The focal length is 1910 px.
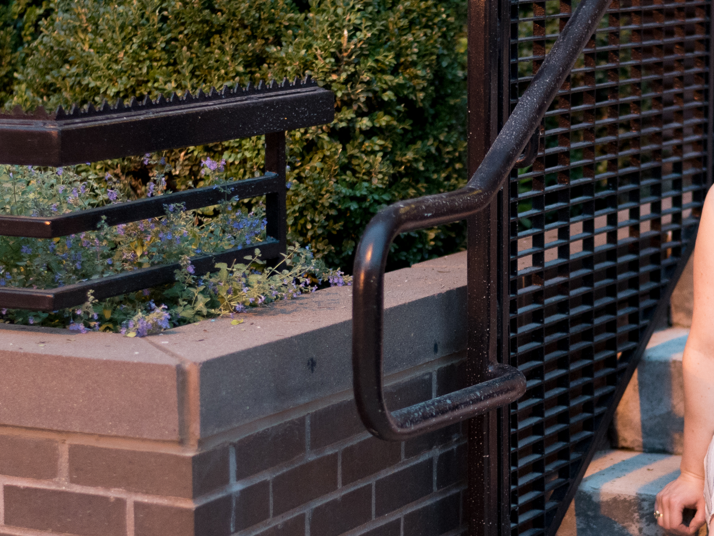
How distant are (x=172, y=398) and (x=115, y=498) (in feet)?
0.70

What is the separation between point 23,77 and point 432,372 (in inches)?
71.6

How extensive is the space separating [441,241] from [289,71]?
684mm

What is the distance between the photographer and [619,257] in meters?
4.07

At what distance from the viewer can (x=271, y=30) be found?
178 inches

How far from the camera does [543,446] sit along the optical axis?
12.4 ft

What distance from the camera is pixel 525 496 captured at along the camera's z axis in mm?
3783

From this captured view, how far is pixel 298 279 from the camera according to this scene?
3670mm

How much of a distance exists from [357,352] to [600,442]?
1268 millimetres

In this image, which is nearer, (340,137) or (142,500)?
(142,500)

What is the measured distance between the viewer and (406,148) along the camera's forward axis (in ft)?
15.3

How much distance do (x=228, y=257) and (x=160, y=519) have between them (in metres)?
0.61

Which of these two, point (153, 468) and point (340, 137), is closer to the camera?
point (153, 468)

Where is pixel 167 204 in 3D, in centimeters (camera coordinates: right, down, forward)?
(-33, -11, 338)

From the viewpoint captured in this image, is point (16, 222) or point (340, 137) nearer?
point (16, 222)

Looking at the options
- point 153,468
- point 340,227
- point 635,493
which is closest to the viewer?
point 153,468

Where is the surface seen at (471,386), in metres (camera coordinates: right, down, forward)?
(0.20, 0.21, 3.32)

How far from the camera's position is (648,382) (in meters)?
4.12

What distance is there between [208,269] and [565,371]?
83 cm

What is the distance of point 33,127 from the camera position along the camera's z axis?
122 inches

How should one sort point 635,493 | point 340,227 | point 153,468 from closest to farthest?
point 153,468 < point 635,493 < point 340,227

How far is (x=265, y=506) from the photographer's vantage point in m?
3.18

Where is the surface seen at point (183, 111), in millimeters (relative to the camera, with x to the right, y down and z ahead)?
(-297, -269, 3347)
